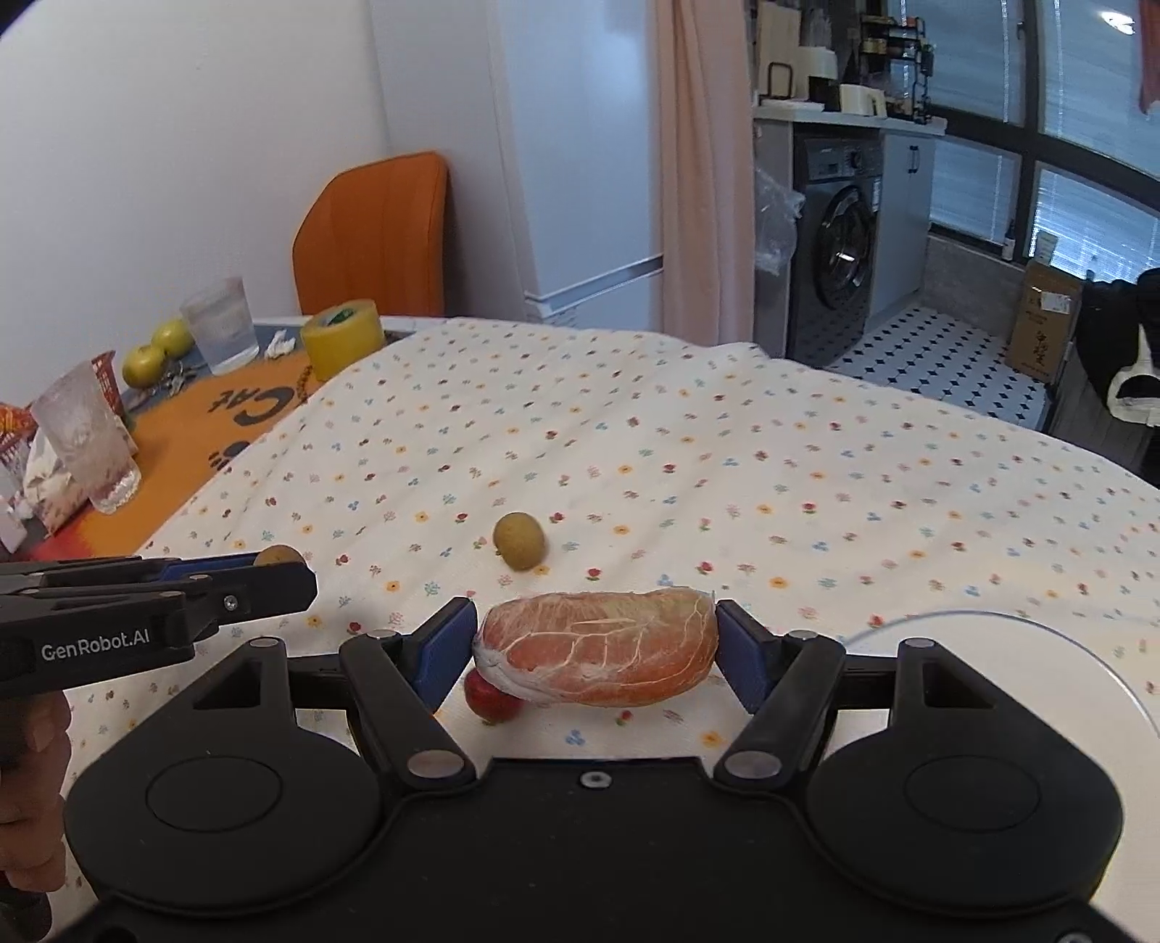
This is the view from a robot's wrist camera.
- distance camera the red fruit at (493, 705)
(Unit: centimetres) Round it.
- About 20 centimetres.
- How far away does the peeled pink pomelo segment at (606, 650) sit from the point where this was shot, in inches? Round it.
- About 5 inches.
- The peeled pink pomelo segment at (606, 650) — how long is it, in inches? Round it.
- About 2 inches.
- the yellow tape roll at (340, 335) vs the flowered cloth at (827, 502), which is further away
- The yellow tape roll.
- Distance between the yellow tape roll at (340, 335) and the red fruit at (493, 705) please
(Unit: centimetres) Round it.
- About 38 centimetres.
